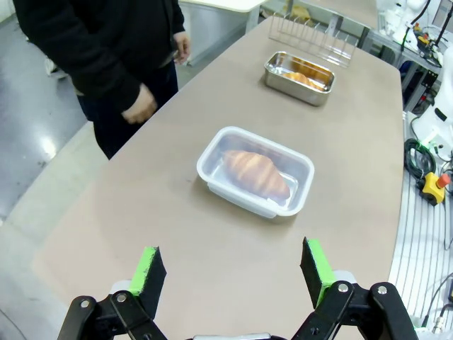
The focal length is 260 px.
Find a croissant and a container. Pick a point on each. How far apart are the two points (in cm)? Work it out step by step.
Croissant: pixel (252, 171), depth: about 45.9 cm
Container: pixel (294, 166), depth: about 47.0 cm
Offset across the image: about 8.2 cm
Depth offset = 47.0 - 45.9 = 1.1 cm
Distance = sqrt(offset across the image^2 + depth offset^2) = sqrt(8.2^2 + 1.1^2) = 8.3 cm
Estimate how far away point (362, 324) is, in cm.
8.6
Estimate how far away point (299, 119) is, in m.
0.596
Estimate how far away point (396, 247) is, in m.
0.565
